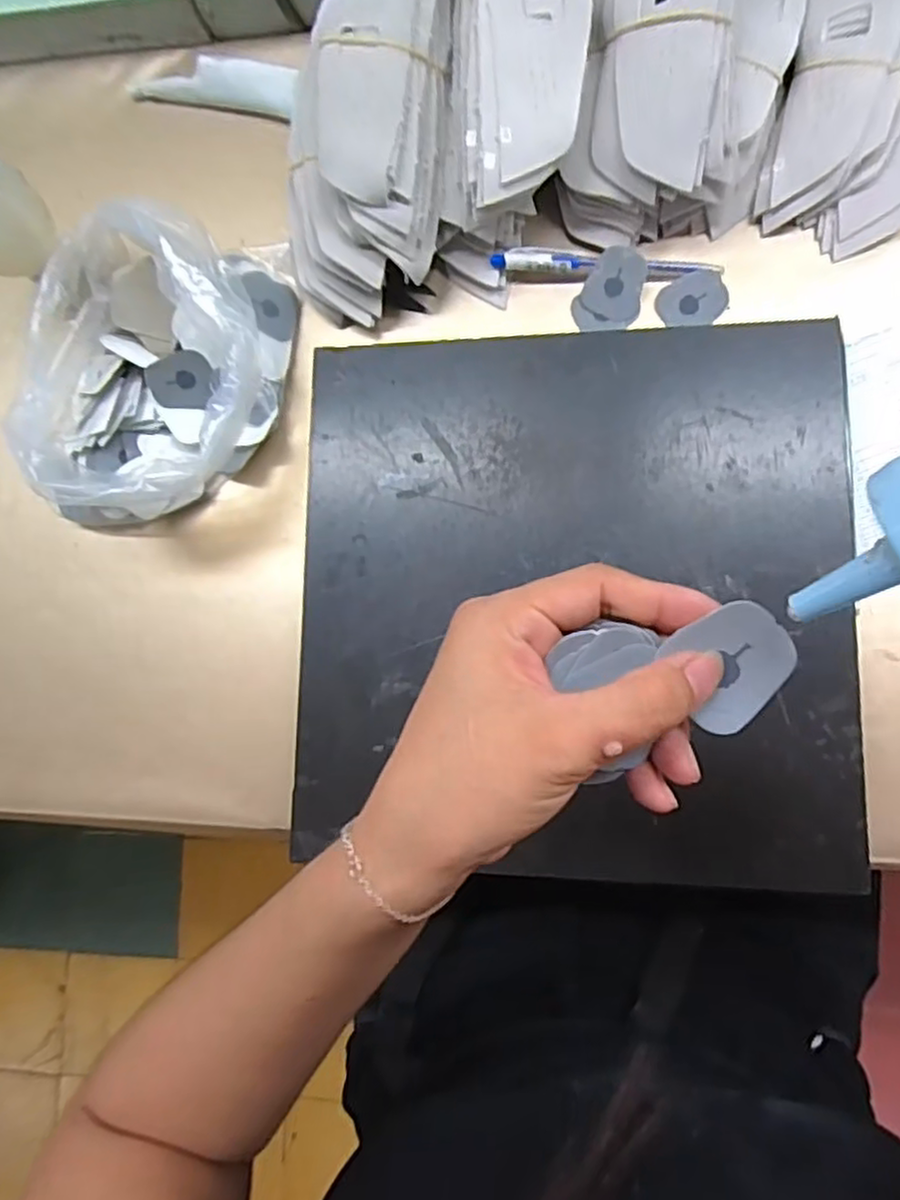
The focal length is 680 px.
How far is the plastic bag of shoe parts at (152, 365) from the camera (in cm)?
40.7
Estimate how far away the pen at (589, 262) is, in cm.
41.1
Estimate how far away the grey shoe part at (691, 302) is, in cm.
40.7
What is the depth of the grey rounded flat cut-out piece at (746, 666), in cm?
21.1
